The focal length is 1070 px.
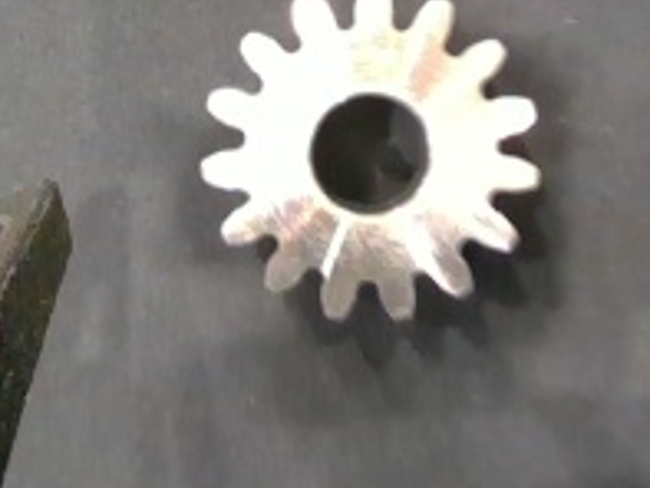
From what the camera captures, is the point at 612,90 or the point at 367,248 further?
the point at 612,90

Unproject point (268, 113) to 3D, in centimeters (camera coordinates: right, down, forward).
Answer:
(-0.7, -1.6, 13.5)

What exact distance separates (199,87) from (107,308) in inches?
1.43

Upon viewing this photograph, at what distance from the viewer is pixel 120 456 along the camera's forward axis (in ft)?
0.55

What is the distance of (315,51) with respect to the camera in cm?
13.4

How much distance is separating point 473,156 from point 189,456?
0.219 ft

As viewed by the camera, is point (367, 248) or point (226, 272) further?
point (226, 272)

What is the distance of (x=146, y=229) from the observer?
0.16 meters

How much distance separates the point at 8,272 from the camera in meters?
0.11

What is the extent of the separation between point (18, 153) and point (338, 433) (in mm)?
64

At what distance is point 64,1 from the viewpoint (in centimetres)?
15.8

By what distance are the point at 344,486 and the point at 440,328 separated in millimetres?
29

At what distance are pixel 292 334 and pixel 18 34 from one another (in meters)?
0.06

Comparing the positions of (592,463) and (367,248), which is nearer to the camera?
(367,248)

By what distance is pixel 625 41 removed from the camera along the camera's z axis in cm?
15.8

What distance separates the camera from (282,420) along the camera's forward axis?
16.6 centimetres

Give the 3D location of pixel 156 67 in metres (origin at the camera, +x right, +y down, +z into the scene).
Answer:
(-0.025, -0.026, 0.159)

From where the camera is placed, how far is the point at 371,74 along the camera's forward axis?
0.14 m

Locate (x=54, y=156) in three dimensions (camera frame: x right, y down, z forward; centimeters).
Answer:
(-4.0, -1.3, 16.1)

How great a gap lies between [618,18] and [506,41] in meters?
0.02

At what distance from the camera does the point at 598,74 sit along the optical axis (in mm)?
159
